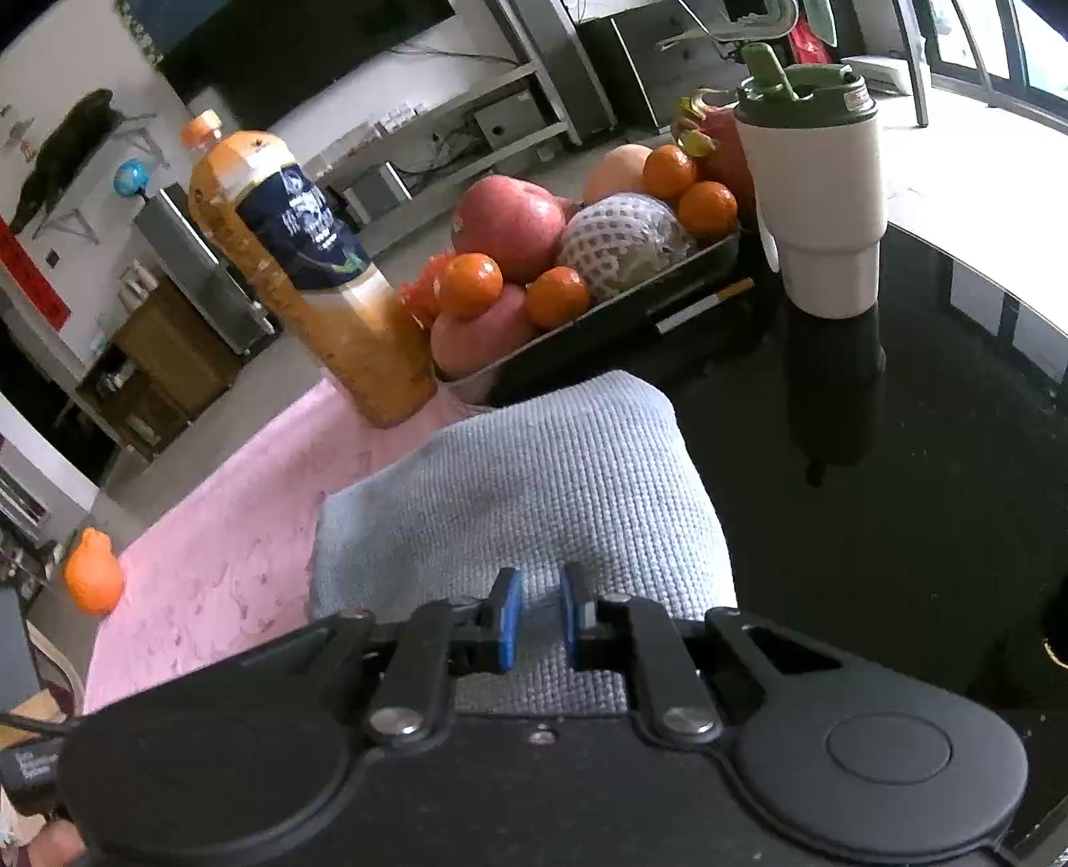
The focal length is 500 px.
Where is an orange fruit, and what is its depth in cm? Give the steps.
Location: (558, 296)
Opposite edges: (526, 312), (585, 282)
Apparent span = sqrt((585 - 526)^2 + (312 - 282)^2) = 66 px
Real span: about 4.0 cm
Depth = focal length * real span / apparent span = 500 * 4.0 / 66 = 30.3 cm
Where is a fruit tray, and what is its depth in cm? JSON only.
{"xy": [699, 275], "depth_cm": 29.6}
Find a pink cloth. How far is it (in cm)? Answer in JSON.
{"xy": [217, 579], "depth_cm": 37.0}
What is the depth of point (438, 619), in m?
0.087
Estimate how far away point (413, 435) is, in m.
0.354
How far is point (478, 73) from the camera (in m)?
1.677
